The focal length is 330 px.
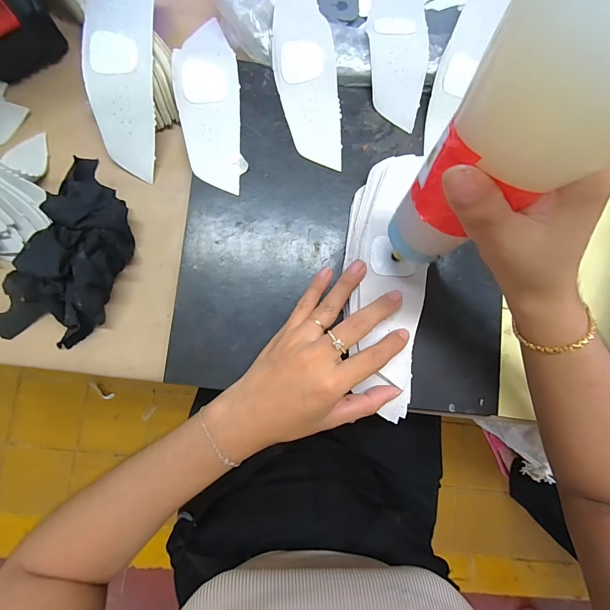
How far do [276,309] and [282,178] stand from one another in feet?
0.398

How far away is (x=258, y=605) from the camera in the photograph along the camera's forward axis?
0.216 m

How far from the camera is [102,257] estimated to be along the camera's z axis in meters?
0.275

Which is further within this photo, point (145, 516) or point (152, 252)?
point (152, 252)

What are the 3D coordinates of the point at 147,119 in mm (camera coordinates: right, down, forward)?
(-142, -168, 289)

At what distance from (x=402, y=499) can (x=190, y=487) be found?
0.986 ft

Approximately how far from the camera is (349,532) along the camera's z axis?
342 millimetres

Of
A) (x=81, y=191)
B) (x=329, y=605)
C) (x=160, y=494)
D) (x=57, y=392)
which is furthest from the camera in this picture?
(x=57, y=392)

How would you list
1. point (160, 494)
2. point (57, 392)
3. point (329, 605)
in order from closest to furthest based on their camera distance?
1. point (329, 605)
2. point (160, 494)
3. point (57, 392)

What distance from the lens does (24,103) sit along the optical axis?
1.021ft

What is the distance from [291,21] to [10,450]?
1.283m

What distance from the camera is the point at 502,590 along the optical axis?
1.040m

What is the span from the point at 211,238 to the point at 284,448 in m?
0.304

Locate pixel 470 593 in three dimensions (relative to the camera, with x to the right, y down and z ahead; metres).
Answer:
(0.509, 0.884, 1.030)

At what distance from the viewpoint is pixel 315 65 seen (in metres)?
0.297

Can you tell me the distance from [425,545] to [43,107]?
67.0cm

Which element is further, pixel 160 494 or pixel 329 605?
pixel 160 494

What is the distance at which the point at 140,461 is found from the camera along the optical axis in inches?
10.13

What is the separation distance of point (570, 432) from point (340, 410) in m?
0.173

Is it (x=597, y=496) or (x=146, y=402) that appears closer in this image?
(x=597, y=496)

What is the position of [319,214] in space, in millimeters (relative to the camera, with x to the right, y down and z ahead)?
(13, -85, 301)

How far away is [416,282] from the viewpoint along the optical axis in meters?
0.270

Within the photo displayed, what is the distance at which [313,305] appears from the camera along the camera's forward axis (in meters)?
0.263
